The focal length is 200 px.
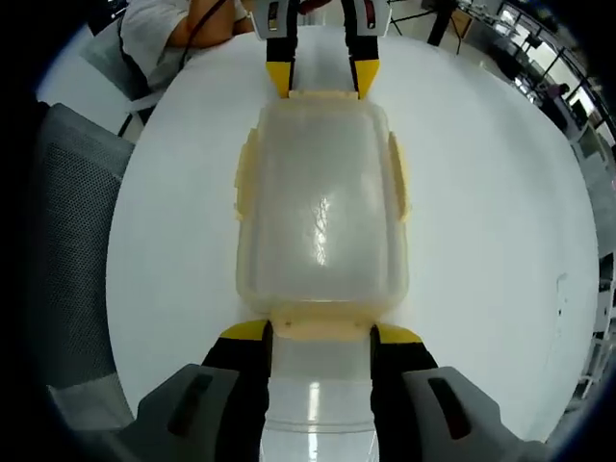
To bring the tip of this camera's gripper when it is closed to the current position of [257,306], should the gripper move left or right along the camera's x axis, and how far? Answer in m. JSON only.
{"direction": "left", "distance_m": 0.048}

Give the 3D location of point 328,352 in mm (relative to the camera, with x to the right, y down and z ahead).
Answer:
(8, 76, 115)

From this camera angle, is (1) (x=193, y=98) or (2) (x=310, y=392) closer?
(2) (x=310, y=392)

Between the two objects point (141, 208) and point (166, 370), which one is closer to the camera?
point (166, 370)

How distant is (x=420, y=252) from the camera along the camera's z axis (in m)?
0.128

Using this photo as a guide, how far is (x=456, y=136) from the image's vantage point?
0.502 feet

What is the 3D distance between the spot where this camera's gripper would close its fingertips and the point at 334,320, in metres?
0.016

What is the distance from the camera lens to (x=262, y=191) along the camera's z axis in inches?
5.38

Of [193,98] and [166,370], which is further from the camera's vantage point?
[193,98]

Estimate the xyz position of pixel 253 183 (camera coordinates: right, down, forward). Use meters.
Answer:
(-0.044, -0.036, 0.136)

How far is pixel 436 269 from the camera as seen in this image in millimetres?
126

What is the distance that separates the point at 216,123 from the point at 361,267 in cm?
17.9

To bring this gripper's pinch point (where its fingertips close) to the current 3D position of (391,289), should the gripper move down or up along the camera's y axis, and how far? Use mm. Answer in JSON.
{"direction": "up", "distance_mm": 21}

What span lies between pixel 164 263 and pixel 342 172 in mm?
154

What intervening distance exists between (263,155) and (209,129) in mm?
73

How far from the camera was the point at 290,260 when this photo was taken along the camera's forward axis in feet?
0.411

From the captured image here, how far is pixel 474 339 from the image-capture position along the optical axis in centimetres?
11.2

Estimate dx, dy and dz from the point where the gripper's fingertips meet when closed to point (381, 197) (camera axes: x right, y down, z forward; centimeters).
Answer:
(3.4, -8.0, 0.6)

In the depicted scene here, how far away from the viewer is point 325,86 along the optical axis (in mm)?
165

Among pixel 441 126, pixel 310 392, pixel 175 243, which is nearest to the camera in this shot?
pixel 310 392

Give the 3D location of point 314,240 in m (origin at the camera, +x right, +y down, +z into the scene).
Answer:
(-0.001, 0.004, 0.128)

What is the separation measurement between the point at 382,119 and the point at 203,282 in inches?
7.56

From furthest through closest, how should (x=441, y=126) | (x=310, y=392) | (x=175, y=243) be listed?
(x=441, y=126)
(x=175, y=243)
(x=310, y=392)

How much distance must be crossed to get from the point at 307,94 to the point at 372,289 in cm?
16.4

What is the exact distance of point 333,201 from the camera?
0.134 metres

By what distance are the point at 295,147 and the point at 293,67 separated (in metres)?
0.072

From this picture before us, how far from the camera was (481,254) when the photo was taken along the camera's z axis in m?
0.127
